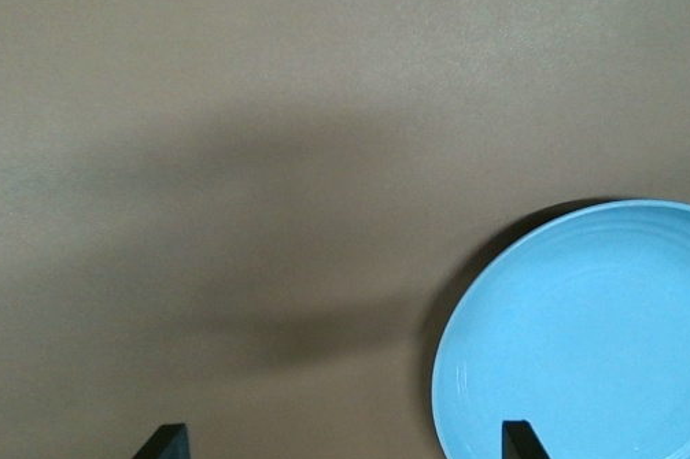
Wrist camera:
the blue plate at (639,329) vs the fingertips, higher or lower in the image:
higher
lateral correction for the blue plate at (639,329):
right
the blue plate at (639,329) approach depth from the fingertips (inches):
4.9
